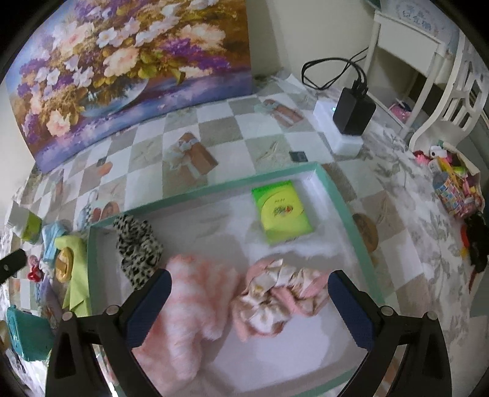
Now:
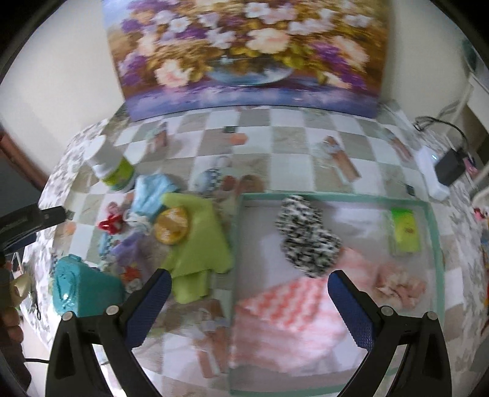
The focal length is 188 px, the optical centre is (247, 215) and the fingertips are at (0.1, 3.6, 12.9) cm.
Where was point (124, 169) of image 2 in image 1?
[32, 224]
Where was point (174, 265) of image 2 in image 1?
[69, 298]
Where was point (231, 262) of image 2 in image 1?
[88, 289]
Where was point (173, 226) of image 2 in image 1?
[62, 266]
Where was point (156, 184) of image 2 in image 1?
[52, 232]
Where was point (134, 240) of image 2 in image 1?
[45, 284]
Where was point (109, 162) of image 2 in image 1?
[20, 222]
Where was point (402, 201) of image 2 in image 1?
[270, 175]
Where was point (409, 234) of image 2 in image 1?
[283, 214]
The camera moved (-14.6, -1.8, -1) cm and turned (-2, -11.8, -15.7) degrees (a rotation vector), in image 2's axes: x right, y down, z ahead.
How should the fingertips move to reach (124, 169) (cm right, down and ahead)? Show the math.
In image 1: (32, 224)
Lens distortion: too large to triangulate
Depth by eye ≈ 25.5 cm
Right of the camera ≈ -20.2 cm
Down from the camera ≈ -7.5 cm
From the fingertips = (right, down, depth) - fingertips = (-20.2, -7.5, 25.5) - (0.1, 3.6, 12.9) = (-20.3, -11.1, 12.6) cm
Would the fingertips close on that exact spot? no
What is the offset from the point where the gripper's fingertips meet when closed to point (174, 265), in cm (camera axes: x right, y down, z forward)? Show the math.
In image 1: (69, 298)
Lens distortion: too large to triangulate
Depth by eye ≈ 22.0 cm
Right of the camera ≈ -9.2 cm
Down from the camera ≈ 6.3 cm
From the fingertips = (right, down, depth) - fingertips = (-9.2, 6.3, 22.0) - (0.1, 3.6, 12.9) = (-9.3, 2.7, 9.1) cm
Would the fingertips close on that exact spot? no
